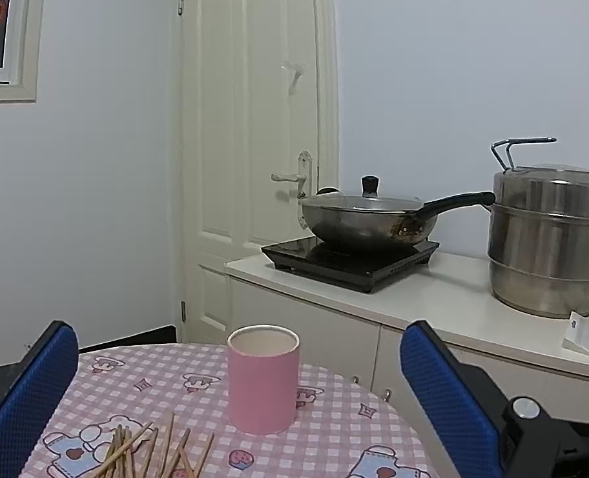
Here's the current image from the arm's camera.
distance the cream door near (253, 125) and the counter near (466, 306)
Straight line: 106.3 cm.

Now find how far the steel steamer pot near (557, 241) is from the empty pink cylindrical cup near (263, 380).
They're about 49.0 cm apart.

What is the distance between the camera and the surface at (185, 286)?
The camera is 190.8 cm from the surface at (185, 286).

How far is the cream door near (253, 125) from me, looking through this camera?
I'd estimate 144.2 cm.

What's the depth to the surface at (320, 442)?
That's 40.5 cm.

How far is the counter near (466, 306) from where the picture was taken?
Around 64.3 cm.

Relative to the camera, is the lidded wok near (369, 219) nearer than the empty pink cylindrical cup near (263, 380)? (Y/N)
N.

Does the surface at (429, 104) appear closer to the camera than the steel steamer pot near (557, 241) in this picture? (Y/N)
N.

